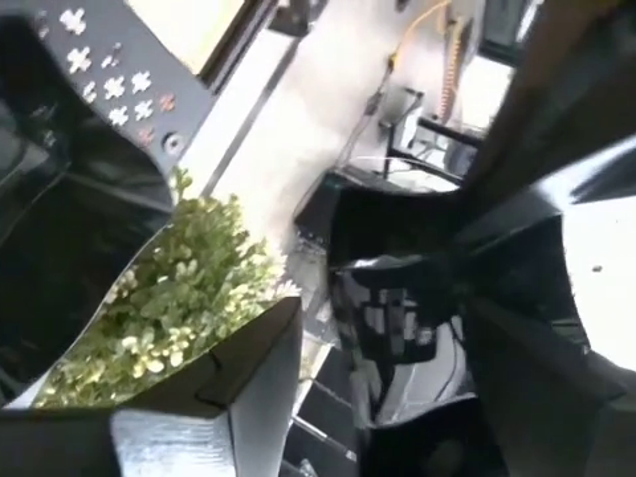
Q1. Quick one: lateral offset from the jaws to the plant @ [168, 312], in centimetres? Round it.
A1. 10 cm to the left.

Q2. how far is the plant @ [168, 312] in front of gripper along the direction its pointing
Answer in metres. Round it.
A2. Around 0.10 m.

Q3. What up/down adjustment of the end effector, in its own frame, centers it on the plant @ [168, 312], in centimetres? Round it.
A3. 6 cm down.

